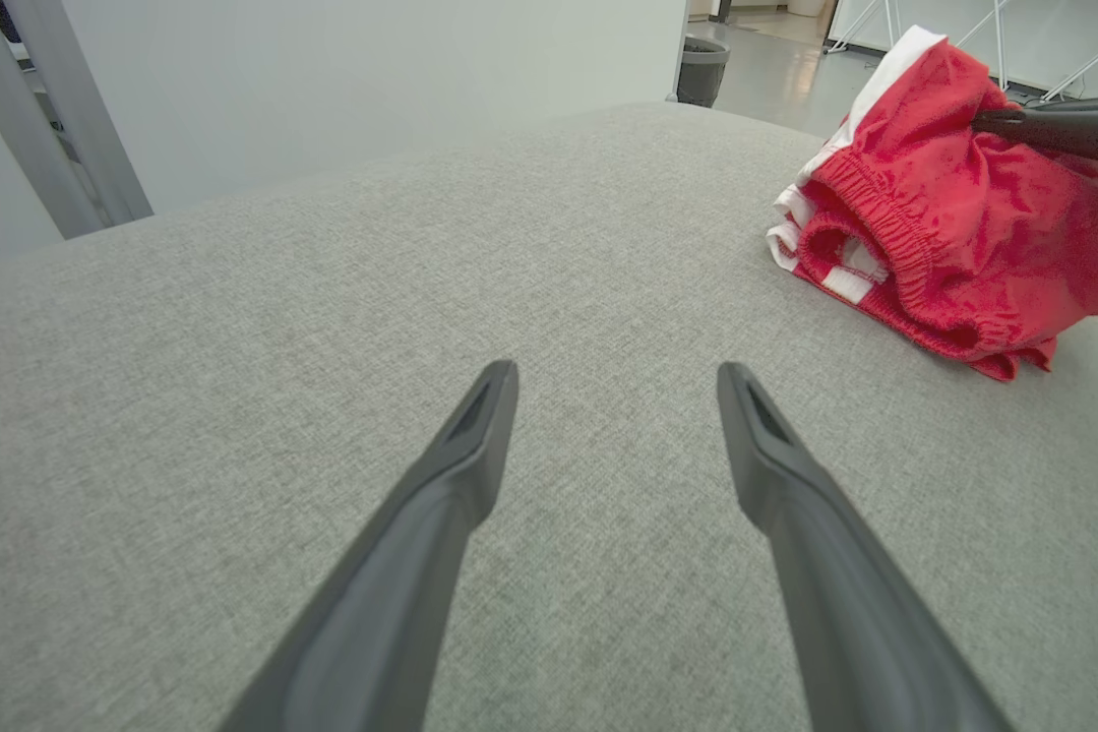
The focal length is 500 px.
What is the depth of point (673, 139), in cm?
42.1
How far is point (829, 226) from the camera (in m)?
0.241
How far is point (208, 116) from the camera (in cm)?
48.5
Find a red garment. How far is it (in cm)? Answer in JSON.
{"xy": [980, 237], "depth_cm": 22.9}
